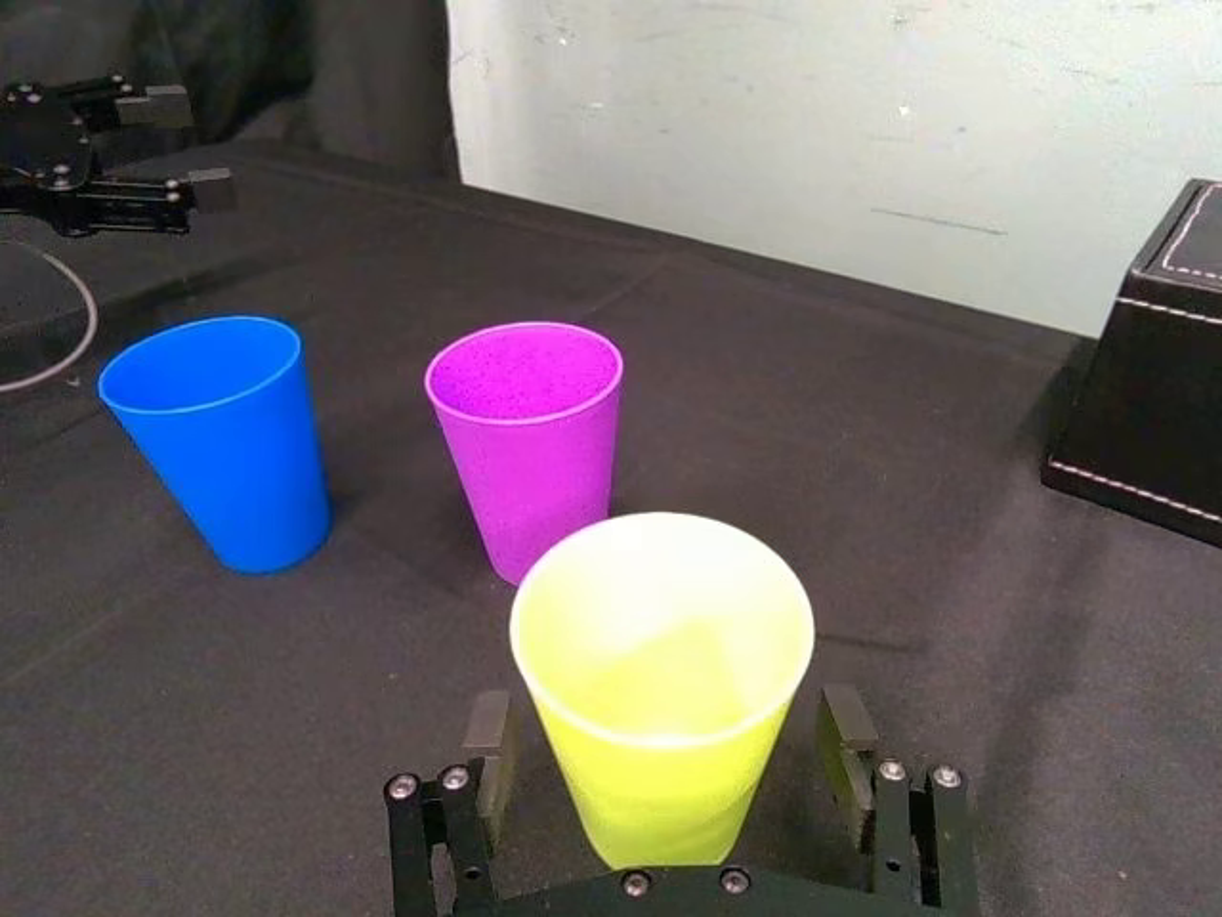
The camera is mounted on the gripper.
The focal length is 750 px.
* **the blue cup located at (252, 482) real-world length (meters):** 0.09
